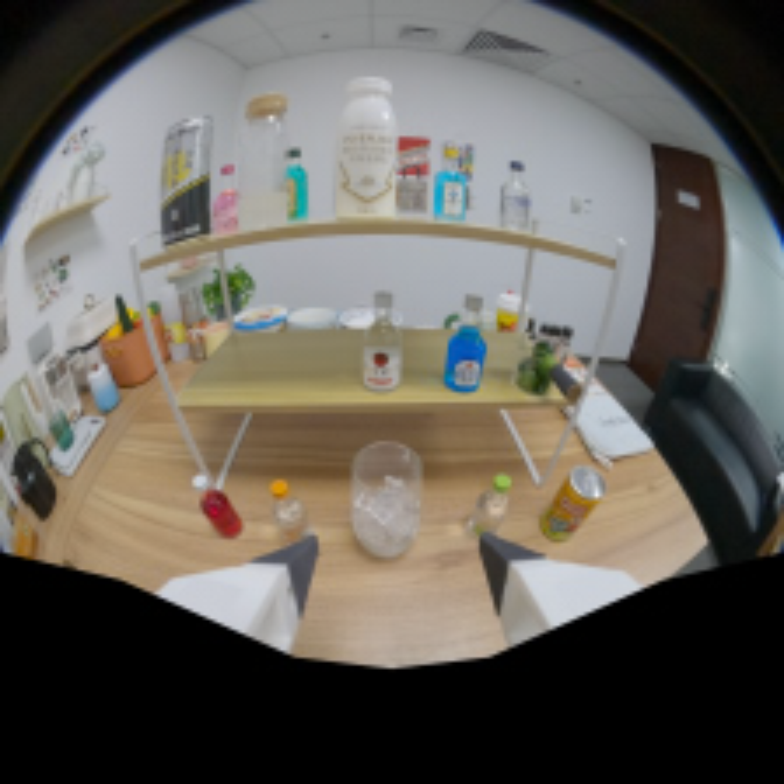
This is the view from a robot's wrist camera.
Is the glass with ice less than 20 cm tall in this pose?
Yes
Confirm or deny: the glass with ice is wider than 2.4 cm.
Yes
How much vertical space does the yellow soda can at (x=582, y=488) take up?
It's 9.4 cm tall.
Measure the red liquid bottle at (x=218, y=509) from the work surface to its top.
It's 9.7 cm tall.
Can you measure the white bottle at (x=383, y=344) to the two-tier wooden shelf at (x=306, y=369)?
Looks like 11.8 cm.
